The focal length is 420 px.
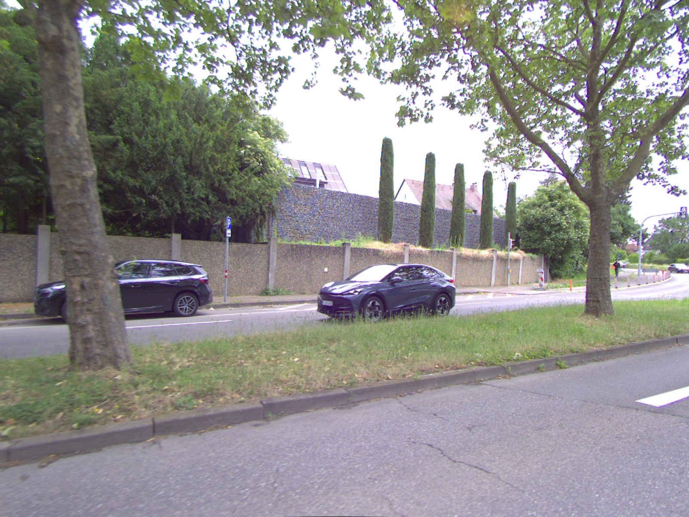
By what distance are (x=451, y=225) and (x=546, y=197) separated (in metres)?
10.6

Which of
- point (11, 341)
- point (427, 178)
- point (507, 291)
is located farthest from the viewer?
point (427, 178)

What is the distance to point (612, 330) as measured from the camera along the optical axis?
8.60 metres

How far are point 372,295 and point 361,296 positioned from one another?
16.3 inches

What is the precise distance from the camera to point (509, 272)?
29.9 m

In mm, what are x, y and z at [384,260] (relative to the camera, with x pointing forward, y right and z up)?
(22057, 2079, -101)

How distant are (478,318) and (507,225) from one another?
25.8m

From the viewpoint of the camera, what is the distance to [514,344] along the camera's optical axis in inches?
270

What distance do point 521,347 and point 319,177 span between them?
48.1 m

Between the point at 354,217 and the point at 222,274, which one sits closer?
the point at 222,274

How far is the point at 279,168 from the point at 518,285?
17114mm

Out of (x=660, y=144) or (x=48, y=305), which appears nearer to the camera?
(x=48, y=305)

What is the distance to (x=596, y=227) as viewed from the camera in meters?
10.8

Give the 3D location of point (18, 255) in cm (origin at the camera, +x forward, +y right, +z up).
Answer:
(1287, -997, 8)

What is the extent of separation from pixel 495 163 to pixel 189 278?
9248mm

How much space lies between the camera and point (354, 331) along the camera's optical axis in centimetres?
785

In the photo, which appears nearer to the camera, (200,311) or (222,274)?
(200,311)

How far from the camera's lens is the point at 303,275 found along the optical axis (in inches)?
752

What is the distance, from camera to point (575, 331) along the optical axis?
26.8 feet

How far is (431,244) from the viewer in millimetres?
29314

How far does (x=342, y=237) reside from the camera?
2133cm

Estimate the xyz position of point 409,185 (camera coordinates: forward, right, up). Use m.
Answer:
(60.98, 9.35, 10.10)

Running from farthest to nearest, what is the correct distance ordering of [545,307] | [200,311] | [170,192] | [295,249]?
[295,249], [170,192], [200,311], [545,307]
